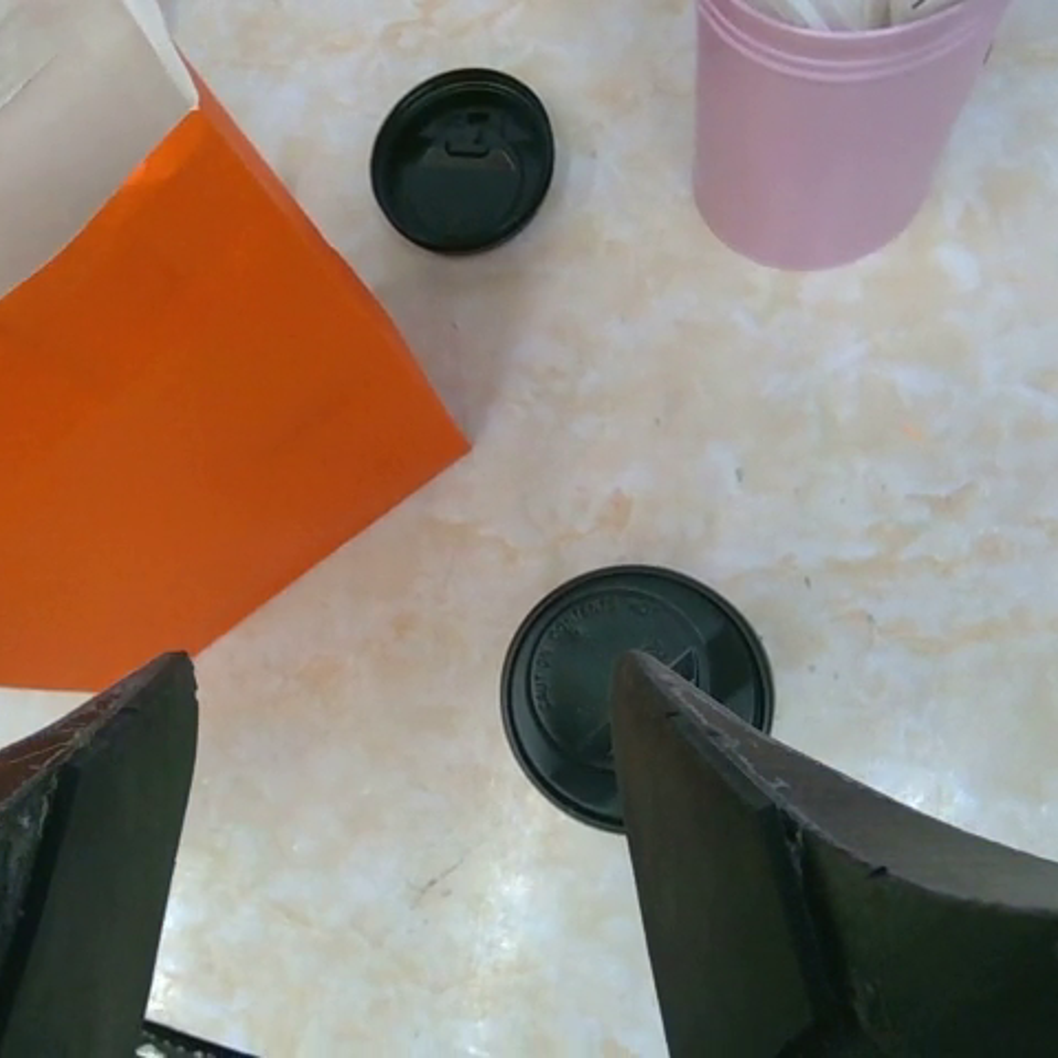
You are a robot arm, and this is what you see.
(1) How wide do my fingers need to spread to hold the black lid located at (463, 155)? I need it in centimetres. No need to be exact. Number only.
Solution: 9
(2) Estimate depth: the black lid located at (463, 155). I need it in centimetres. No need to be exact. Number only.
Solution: 48
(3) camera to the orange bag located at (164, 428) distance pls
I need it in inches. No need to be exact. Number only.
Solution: 12
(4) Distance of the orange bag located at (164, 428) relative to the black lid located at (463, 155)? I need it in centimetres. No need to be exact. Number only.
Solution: 27
